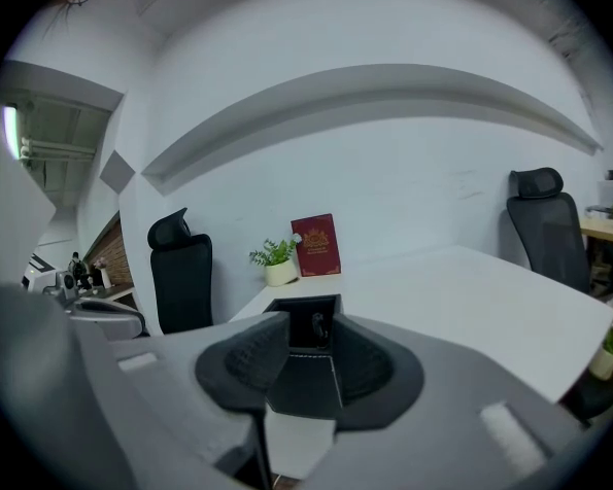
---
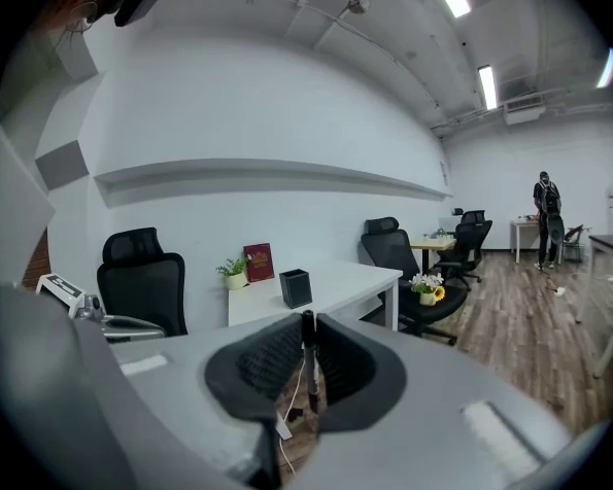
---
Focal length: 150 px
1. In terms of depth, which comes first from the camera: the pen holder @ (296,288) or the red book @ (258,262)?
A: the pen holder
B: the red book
A
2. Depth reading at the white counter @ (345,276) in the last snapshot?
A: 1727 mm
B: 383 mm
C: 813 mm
C
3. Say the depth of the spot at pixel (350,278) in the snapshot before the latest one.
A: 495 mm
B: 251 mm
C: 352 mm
A
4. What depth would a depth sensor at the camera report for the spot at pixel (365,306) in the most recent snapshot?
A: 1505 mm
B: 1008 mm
A
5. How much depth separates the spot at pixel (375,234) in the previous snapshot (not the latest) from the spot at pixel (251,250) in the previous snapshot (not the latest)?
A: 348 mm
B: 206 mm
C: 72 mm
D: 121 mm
D
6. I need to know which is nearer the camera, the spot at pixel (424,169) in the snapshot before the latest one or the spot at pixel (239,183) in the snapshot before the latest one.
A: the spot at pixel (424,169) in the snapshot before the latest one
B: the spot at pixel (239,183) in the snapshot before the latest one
A
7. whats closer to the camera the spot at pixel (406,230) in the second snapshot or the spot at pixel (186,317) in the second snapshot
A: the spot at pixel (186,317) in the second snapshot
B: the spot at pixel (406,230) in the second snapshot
A
